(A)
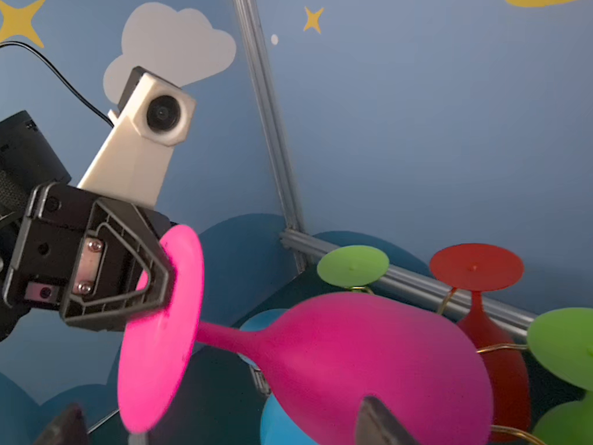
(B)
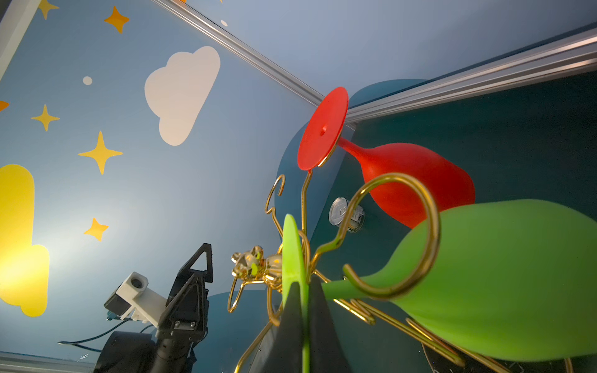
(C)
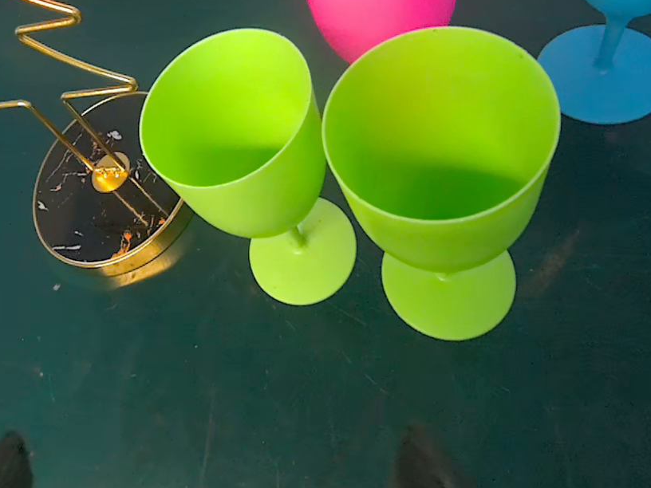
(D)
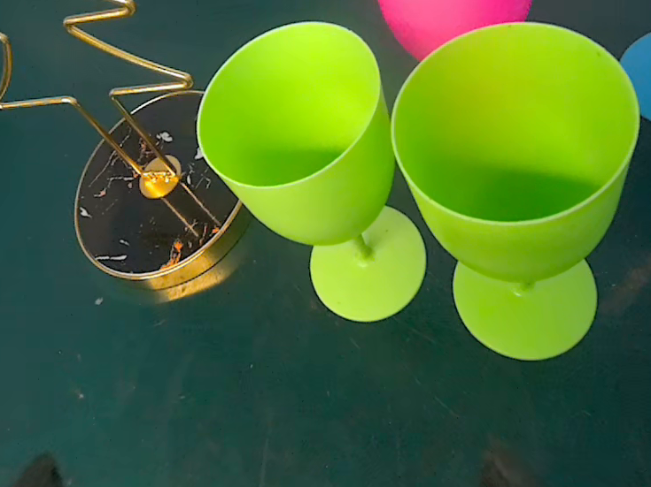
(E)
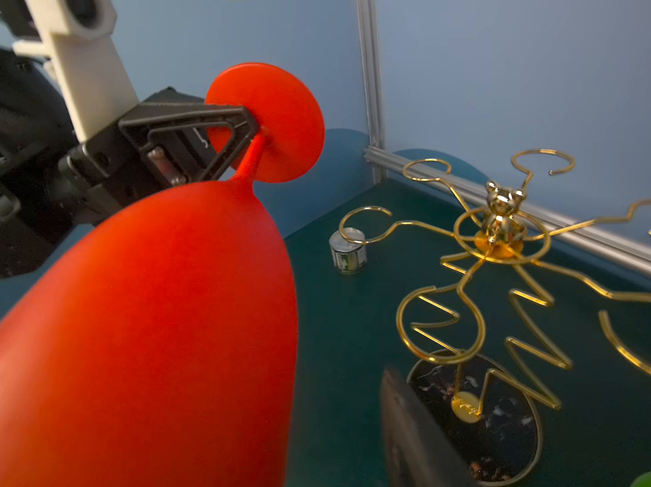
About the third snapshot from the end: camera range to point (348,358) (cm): 35.8
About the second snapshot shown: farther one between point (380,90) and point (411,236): point (380,90)
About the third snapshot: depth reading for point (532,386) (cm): 33.8
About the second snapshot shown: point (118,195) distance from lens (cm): 61.9
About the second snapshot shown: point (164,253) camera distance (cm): 67.3
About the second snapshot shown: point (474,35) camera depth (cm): 32.1
